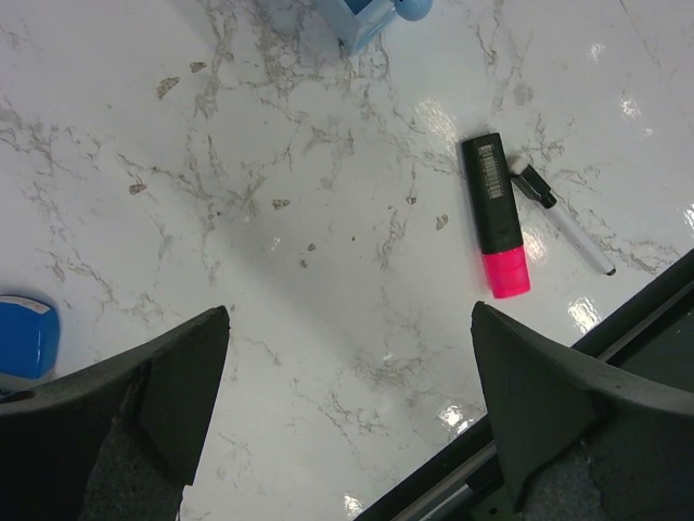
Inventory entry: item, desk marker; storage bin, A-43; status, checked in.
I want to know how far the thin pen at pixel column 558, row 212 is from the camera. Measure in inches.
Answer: ~11 inches.
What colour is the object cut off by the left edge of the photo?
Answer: The object at the left edge is blue.
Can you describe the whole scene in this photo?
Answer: A robot gripper with two dark fingers is held over a white marble-patterned surface with grey veins. Two pens or markers lie on the right, and blue objects are partly visible at the top and left edges. A black-edged object crosses the lower right corner.
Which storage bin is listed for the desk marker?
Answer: Bin A-43
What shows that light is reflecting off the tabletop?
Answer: Small bright glare spots
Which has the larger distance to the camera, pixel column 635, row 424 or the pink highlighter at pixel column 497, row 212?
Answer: The pink highlighter at pixel column 497, row 212.
